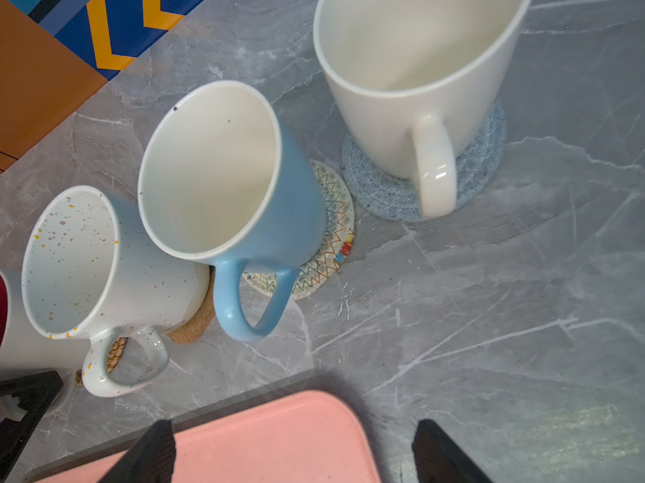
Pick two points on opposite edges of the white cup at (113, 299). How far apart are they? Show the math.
True span ≈ 11.2 cm
Endpoints: (32, 231), (164, 342)
Span in pixels = sqrt((164 - 32)^2 + (342 - 231)^2) = 172 px
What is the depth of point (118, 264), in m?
0.170
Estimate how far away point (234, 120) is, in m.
0.168
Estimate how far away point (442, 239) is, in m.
0.201
